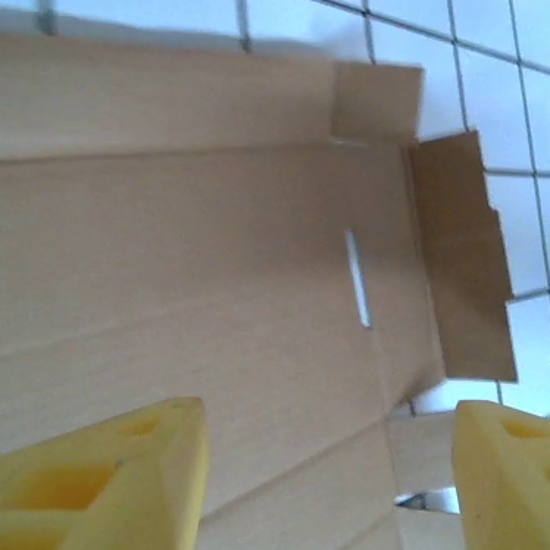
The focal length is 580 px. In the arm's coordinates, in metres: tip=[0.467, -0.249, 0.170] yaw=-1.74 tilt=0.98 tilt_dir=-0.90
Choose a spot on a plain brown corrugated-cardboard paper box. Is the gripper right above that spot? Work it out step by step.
Plain brown corrugated-cardboard paper box: at (99, 227)
Where the gripper would land: (10, 378)
Error right in the picture: about 0.028 m
Error up in the picture: about 0.058 m
Picture right, in the arm's axes = (cos(yaw), sin(yaw)) = (cos(-1.74), sin(-1.74)) = (-0.168, -0.986)
Picture up, in the arm's axes = (-sin(yaw), cos(yaw)) = (0.986, -0.168)
Move = error right * picture right + error up * picture up = 0.028 * (-0.168, -0.986) + 0.058 * (0.986, -0.168) = (0.052, -0.037) m
Target = tip + move = (0.467, -0.249) + (0.052, -0.037) = (0.519, -0.286) m
Distance to move = sqrt(0.052^2 + (-0.037)^2) = 0.064 m
Lined up (within 0.02 m)? 0.064 >= 0.02, so no
